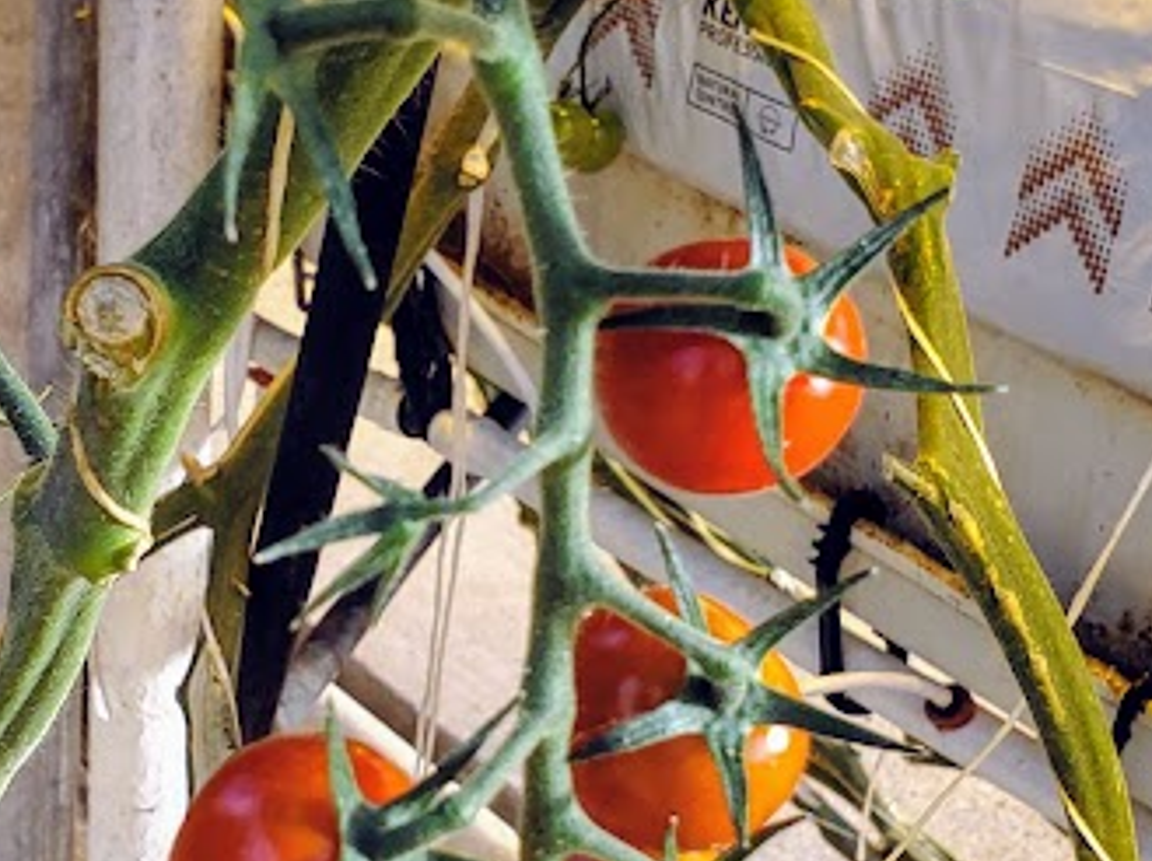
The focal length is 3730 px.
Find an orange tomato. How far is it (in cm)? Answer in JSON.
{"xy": [674, 761], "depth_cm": 45.4}
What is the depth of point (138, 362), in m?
0.409
